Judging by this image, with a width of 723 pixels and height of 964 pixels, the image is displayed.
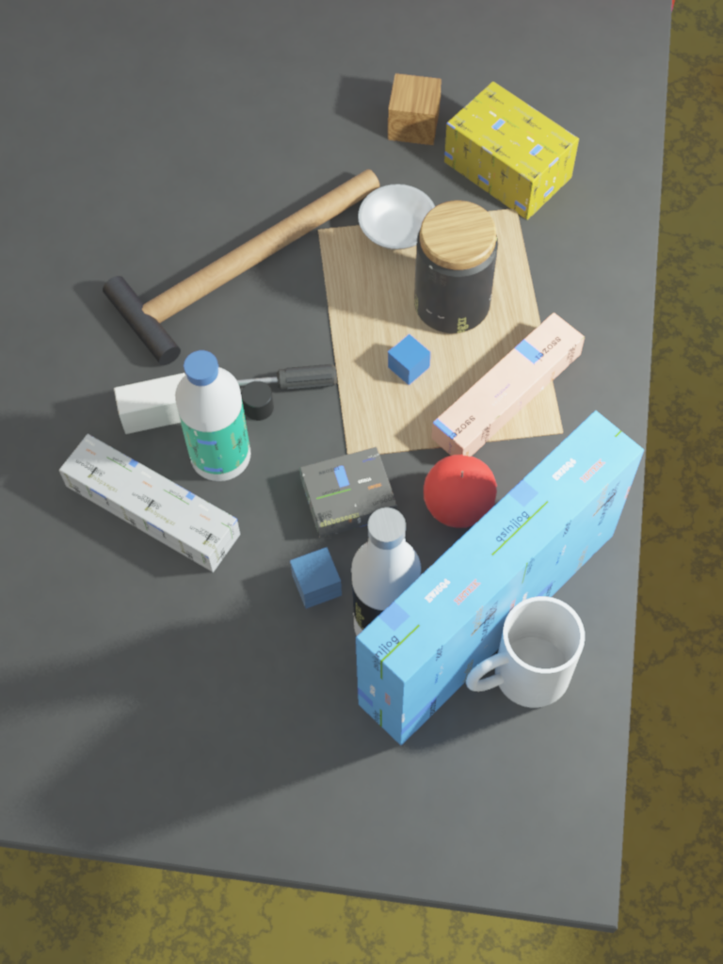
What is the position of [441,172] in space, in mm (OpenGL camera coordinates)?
(89, 346, -1600)

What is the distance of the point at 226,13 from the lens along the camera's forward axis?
5.597 feet

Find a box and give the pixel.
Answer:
(346, 490)

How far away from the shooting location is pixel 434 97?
5.187ft

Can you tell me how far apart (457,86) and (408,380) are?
0.40 meters

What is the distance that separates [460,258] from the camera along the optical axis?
1.39m

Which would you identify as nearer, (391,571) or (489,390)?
(391,571)

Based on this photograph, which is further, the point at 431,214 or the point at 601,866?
the point at 431,214

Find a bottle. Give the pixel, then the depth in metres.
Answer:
(381, 568), 1.201 metres

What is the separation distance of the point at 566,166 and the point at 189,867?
834 millimetres

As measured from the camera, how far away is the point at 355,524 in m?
1.40

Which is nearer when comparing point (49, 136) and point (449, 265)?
point (449, 265)

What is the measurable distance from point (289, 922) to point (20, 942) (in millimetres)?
397

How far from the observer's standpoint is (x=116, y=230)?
5.151 ft

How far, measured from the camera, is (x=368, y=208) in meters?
1.56

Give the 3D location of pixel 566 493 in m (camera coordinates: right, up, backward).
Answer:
(0.175, -0.010, -1.219)

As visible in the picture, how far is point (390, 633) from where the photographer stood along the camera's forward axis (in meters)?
1.17

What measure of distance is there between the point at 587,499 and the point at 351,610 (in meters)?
0.28

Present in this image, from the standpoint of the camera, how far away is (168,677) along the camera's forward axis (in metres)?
1.34
